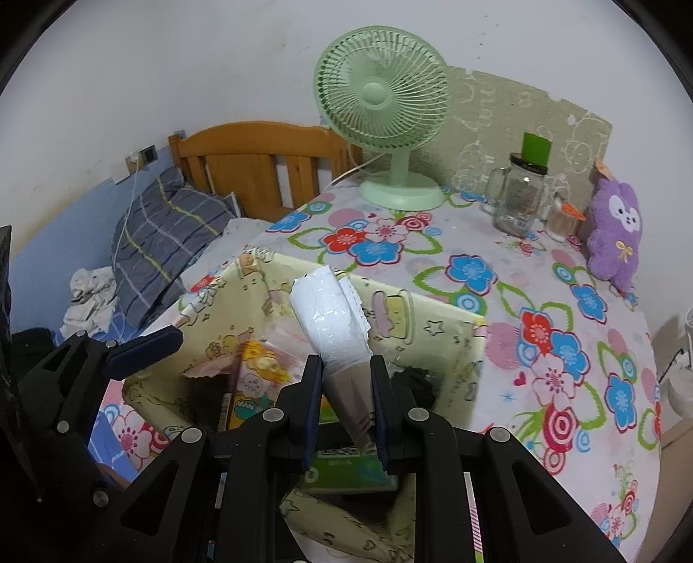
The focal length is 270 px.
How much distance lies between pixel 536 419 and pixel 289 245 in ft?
1.26

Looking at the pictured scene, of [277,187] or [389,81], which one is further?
[277,187]

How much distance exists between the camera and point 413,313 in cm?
17.5

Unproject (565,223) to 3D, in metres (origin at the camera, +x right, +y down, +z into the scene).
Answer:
(0.420, -0.140, 0.364)

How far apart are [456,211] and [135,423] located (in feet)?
1.91

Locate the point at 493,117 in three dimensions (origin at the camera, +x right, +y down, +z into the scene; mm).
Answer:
(300, -360, 383)

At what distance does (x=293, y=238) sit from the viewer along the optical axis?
398mm

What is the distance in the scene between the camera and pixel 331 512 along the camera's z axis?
9.8cm

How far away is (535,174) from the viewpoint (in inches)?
12.32

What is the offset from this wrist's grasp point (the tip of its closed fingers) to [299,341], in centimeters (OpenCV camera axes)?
(-4.1, 0.4, 10.8)

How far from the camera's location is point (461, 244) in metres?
0.38

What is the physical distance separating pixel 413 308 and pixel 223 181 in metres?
1.00

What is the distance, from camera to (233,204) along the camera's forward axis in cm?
88.1

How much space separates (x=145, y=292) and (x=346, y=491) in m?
0.83

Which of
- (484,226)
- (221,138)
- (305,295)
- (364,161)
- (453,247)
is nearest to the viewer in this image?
(305,295)

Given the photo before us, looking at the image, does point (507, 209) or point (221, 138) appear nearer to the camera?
point (507, 209)

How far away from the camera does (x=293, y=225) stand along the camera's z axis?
0.43 m

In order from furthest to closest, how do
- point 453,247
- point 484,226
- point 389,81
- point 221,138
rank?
point 221,138
point 484,226
point 453,247
point 389,81

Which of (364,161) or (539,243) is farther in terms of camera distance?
(364,161)

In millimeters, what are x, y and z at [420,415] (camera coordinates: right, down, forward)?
(24, 38, 77)

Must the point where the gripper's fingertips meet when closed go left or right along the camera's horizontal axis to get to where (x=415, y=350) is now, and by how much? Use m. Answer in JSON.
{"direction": "right", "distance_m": 0.052}

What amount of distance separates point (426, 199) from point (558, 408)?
39.9cm

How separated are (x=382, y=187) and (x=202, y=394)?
0.45m

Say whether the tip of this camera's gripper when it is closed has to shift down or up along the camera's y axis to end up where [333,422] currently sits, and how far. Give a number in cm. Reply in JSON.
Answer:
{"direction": "down", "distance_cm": 3.8}

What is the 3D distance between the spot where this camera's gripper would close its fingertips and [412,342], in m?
0.08

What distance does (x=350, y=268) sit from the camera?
1.131 feet

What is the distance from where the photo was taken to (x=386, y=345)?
20.3 centimetres
